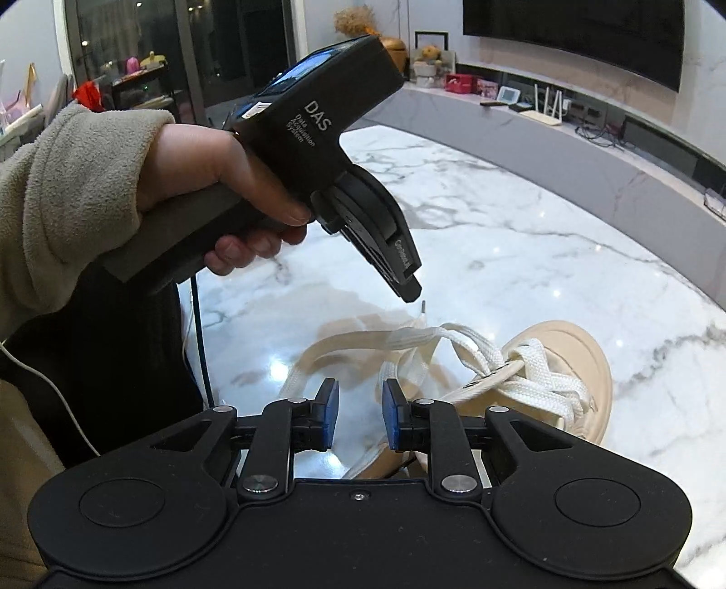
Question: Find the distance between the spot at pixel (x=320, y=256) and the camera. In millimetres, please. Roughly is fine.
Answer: ~384 mm

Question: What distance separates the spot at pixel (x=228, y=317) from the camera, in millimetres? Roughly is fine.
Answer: ~323 mm

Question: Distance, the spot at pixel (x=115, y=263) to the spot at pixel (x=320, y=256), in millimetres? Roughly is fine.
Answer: ~274 mm

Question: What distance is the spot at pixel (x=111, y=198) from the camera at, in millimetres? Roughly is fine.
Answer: ~99 mm

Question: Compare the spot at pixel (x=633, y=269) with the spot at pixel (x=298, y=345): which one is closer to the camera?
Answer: the spot at pixel (x=298, y=345)

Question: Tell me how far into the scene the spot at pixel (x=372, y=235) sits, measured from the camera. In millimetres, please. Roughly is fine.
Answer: ~156 mm

